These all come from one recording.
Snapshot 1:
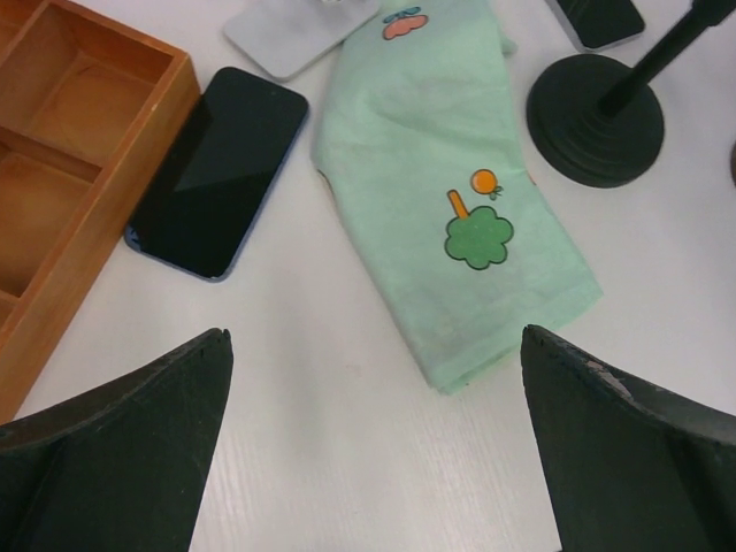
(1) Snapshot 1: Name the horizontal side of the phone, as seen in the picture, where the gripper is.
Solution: right
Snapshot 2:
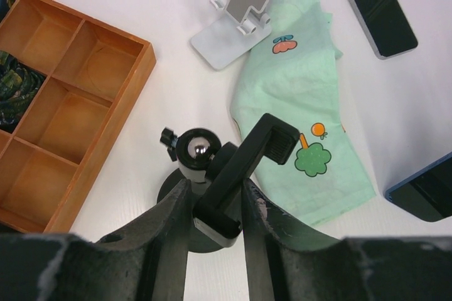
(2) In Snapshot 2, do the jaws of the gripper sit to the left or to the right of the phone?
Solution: left
